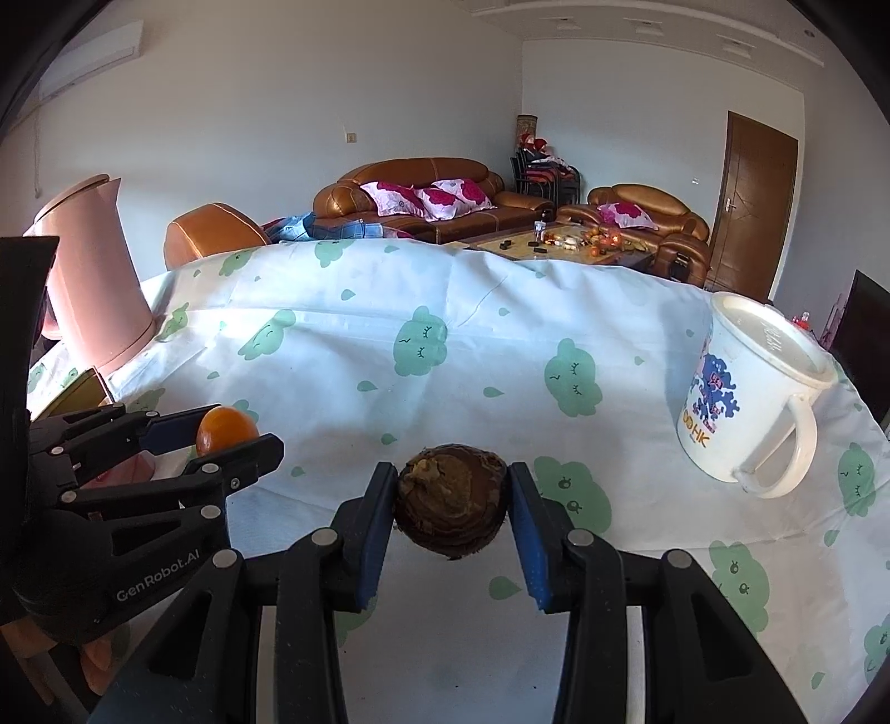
Compute the position of the white mug relative to the camera in centimeters. Axis convention: x right, y forward, z up. Answer: (16.1, 15.3, -3.0)
